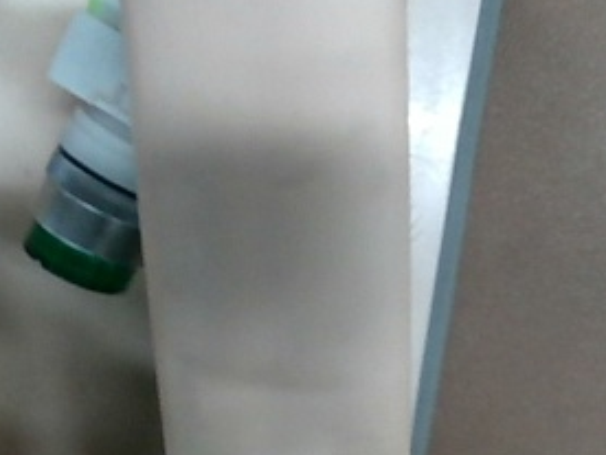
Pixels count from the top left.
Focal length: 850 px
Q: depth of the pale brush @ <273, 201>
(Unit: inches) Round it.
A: 5 inches
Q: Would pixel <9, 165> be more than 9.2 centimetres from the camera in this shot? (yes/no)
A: Yes
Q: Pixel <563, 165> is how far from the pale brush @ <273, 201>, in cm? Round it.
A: 9 centimetres
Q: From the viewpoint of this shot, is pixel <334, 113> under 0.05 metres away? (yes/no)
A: No
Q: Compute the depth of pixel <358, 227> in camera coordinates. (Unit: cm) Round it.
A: 12 centimetres
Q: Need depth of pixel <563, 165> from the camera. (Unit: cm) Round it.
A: 19 centimetres
